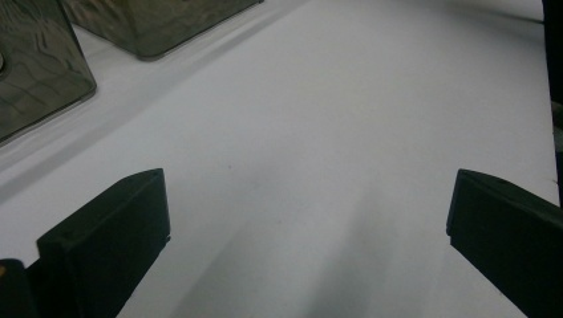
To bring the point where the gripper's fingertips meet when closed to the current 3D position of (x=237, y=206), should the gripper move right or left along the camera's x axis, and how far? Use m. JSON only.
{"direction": "left", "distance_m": 0.031}

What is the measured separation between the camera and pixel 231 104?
18.4cm

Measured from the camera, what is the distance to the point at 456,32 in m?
0.297

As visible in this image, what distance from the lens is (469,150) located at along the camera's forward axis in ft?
0.610

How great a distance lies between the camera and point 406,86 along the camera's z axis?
222 millimetres

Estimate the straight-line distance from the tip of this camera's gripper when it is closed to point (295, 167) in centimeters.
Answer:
4.5

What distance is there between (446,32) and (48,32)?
1.082 feet

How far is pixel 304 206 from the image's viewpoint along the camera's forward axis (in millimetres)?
144

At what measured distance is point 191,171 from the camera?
0.487 ft

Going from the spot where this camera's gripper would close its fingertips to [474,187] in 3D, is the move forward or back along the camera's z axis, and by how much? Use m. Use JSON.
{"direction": "back", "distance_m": 0.040}

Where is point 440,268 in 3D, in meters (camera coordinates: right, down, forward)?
(0.074, 0.051, 0.133)

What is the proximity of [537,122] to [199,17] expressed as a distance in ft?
0.872

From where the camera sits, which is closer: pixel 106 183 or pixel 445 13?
pixel 106 183

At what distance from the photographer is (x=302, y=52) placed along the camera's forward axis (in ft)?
0.764

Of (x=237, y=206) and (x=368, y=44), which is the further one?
(x=368, y=44)

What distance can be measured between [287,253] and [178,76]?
13.9 cm

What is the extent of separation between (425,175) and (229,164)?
0.371 feet

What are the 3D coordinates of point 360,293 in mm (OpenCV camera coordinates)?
(33, 57, 121)

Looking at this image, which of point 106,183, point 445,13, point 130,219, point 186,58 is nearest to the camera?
point 130,219

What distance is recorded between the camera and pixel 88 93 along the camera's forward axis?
16.9 cm

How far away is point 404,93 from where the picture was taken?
0.216 meters

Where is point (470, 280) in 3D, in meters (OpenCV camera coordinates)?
(0.087, 0.056, 0.131)

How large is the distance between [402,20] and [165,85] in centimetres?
25.1

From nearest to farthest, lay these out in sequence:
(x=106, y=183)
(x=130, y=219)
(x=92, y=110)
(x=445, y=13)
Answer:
(x=130, y=219), (x=106, y=183), (x=92, y=110), (x=445, y=13)

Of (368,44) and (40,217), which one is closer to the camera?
(40,217)

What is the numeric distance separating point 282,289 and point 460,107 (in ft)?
0.615

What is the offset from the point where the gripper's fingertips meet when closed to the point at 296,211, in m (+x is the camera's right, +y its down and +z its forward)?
(-0.002, 0.018, 0.029)
